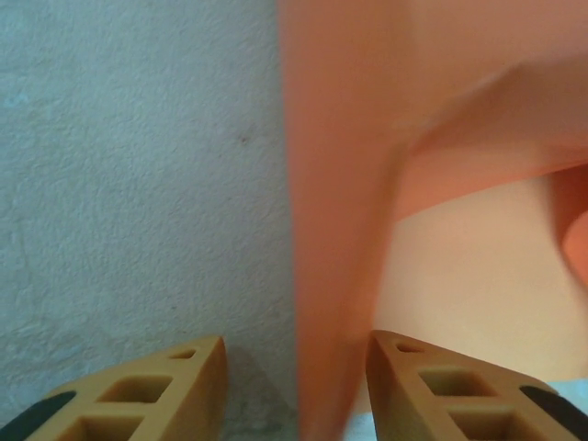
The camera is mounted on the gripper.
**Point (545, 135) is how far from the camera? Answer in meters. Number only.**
0.113

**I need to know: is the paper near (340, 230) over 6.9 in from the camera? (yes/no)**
no

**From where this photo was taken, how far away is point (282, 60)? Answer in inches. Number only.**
4.0

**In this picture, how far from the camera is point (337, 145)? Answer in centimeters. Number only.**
10.3

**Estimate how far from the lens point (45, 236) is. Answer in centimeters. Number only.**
9.0

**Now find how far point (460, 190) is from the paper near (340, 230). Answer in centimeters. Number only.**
4.0

